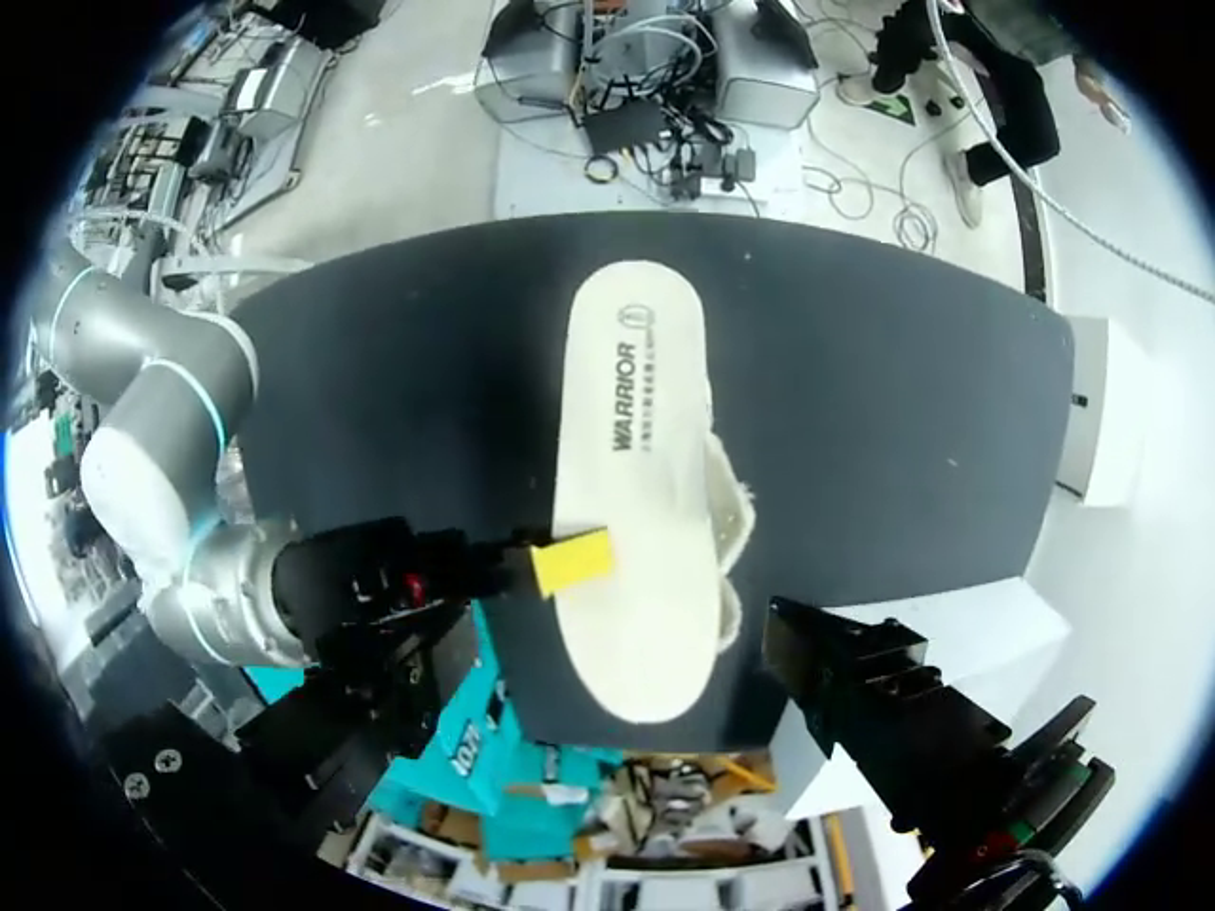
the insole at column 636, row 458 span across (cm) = 7.1
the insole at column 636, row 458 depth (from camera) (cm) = 18.8
